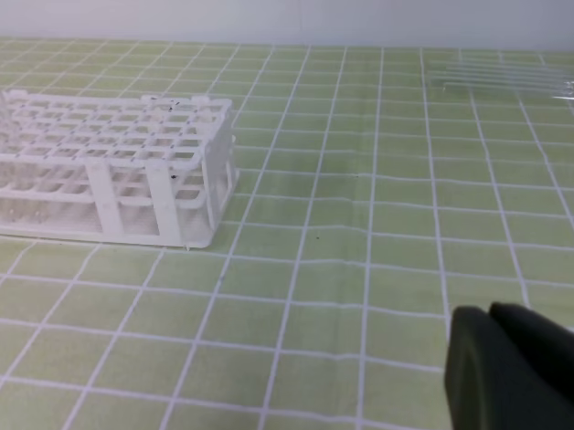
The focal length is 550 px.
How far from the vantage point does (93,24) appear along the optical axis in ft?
2.608

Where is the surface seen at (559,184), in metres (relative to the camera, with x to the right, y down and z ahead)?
(0.215, -0.024, 0.447)

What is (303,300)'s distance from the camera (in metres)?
0.339

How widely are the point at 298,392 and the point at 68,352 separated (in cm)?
13.0

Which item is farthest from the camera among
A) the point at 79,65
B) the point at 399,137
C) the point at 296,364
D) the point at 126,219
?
the point at 79,65

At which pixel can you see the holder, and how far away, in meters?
(112, 171), 0.368 meters

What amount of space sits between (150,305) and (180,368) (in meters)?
0.056

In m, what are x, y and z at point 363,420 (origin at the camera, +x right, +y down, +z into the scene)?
(0.037, 0.099, 0.267)

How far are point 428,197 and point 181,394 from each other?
9.74 inches

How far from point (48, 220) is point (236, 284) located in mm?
158

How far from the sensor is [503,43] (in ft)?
2.380

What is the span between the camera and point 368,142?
514 mm

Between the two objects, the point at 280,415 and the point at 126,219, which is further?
the point at 126,219

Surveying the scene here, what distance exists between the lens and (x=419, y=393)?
28.0 centimetres

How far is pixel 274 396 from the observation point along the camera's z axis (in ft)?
0.918

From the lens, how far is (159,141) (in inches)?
15.05

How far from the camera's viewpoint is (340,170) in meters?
0.474

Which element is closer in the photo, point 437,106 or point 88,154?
point 88,154
